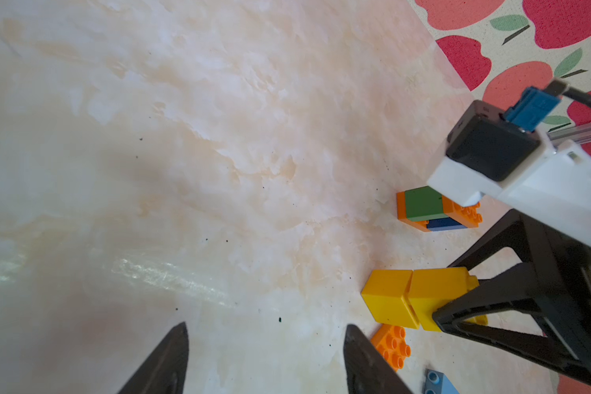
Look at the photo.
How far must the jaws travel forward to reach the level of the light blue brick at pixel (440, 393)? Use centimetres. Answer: 8.1 centimetres
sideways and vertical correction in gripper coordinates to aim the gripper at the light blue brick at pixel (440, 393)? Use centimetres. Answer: 16.9 centimetres to the right; 19.6 centimetres down
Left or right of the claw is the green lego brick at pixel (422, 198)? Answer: right
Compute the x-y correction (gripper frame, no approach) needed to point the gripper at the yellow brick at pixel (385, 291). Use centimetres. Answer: 10.0 centimetres to the right; 8.6 centimetres down
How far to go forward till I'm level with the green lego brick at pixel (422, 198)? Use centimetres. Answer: 19.2 centimetres
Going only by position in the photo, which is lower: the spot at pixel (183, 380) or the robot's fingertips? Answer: the spot at pixel (183, 380)
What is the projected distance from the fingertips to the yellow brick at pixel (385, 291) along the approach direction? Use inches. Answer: 3.9 inches
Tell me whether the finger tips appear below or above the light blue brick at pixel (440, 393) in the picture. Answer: above
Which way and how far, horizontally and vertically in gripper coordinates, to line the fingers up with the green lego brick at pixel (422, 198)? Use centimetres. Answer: 17.2 centimetres to the right; 5.5 centimetres down
